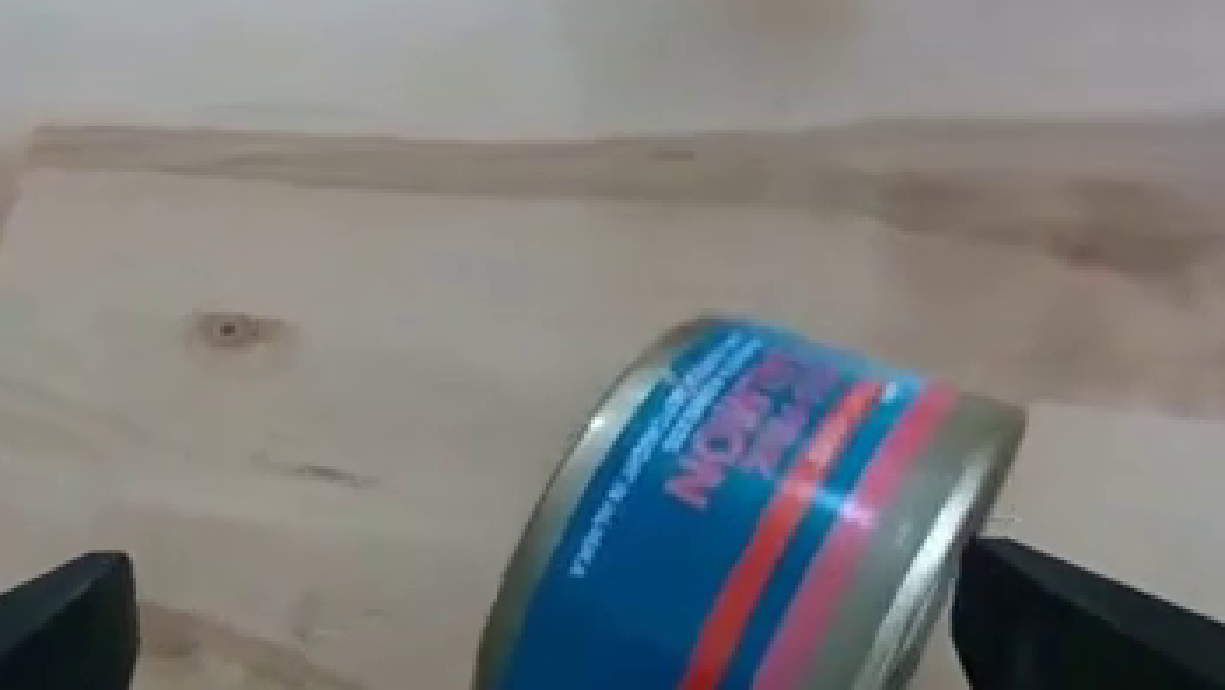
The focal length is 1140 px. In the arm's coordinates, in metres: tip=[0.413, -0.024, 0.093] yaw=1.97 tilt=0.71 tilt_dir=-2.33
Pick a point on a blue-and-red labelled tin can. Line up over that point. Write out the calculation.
Blue-and-red labelled tin can: at (736, 635)
Spot straight below the gripper: (623, 628)
Gap right in the image: about 0.013 m
Gap up in the image: about -0.001 m
Image right, in the arm's axes = (cos(yaw), sin(yaw)) = (cos(1.97), sin(1.97)) = (-0.389, 0.921)
Image up, in the arm's axes = (-sin(yaw), cos(yaw)) = (-0.921, -0.389)
Move = gap right * image right + gap up * image up = 0.013 * (-0.389, 0.921) + (-0.001) * (-0.921, -0.389) = (-0.004, 0.012) m
Target = tip + move = (0.413, -0.024) + (-0.004, 0.012) = (0.409, -0.012) m
Distance to move = sqrt((-0.004)^2 + 0.012^2) = 0.013 m
Lined up already (within 0.02 m)? 0.013 < 0.02, so yes
